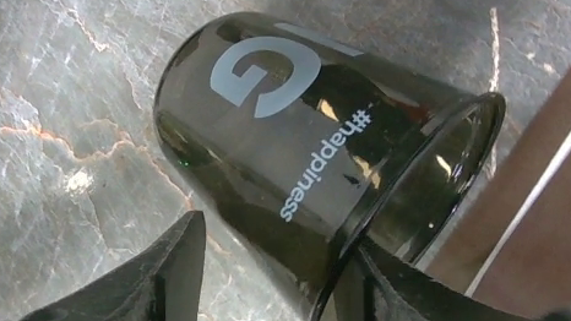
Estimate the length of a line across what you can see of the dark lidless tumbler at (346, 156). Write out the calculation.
Actual span: about 10.6 cm
Edge pixels: (216, 20), (430, 244)
Span in the image = sqrt((430 - 216)^2 + (244 - 20)^2) = 310 px
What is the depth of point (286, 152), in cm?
12.0
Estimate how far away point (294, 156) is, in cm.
11.9
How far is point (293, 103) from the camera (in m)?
0.12
